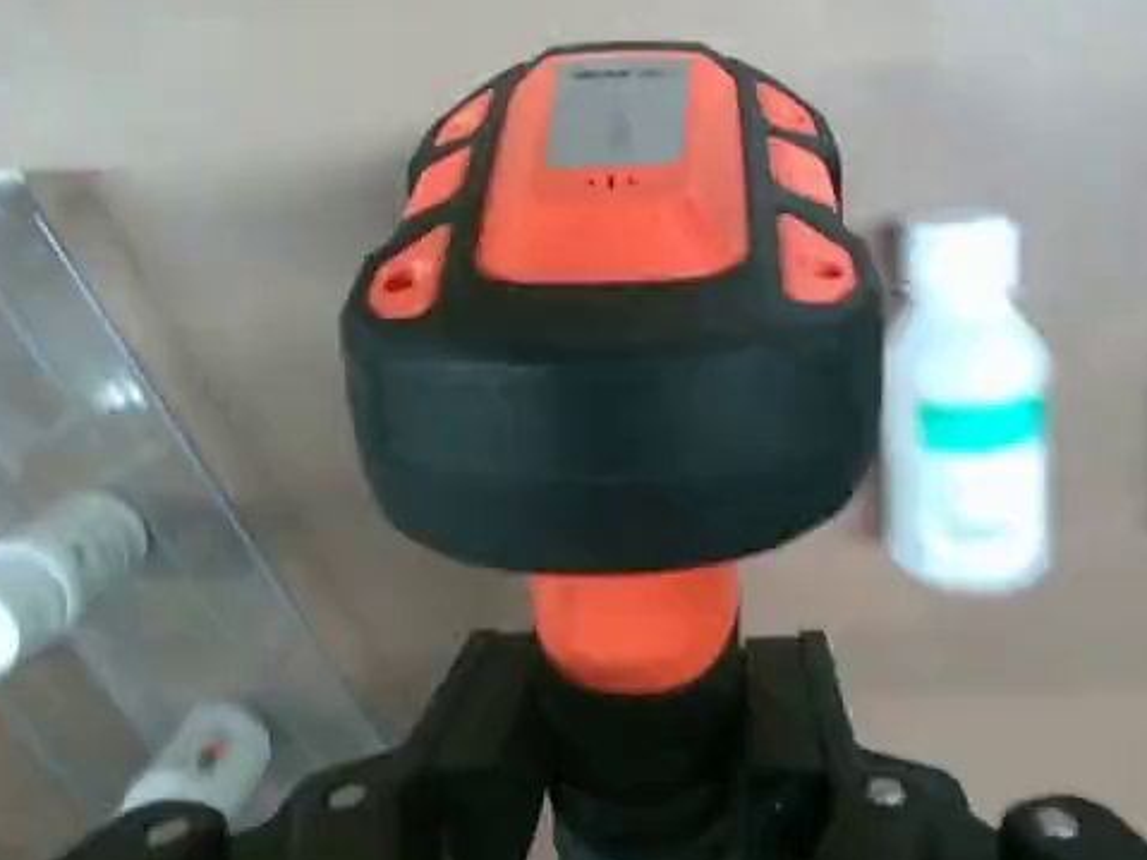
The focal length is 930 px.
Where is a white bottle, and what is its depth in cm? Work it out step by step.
Location: (968, 365)
Edge pixels: (966, 216), (966, 590)
Apparent size = 590 - 216 = 374 px
True size ≈ 10.2 cm
Distance = focal length × true size / apparent size = 930 × 10.2 / 374 = 25.4 cm
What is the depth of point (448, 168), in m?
0.12
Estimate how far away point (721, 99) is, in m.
0.12
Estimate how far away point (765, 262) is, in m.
0.09
